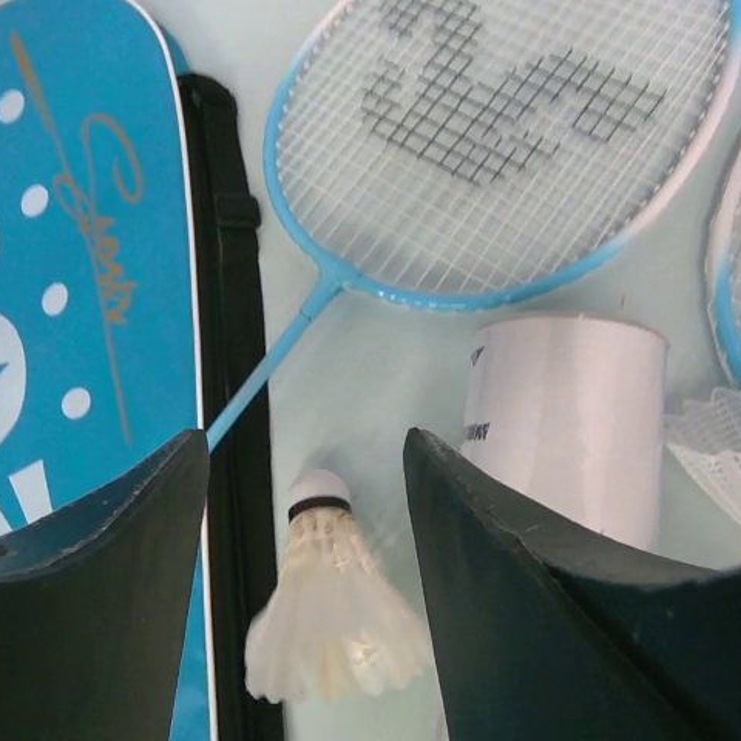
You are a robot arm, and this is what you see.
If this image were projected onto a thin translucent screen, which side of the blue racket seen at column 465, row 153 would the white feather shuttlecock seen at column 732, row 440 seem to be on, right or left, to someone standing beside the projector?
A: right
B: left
A: right
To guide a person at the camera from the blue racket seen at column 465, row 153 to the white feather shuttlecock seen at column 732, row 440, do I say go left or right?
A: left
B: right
B: right
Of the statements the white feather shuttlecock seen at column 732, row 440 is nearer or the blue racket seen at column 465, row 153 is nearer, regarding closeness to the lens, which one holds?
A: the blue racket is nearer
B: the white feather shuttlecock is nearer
B: the white feather shuttlecock is nearer
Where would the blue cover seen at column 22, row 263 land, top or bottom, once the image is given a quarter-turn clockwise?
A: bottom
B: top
B: top
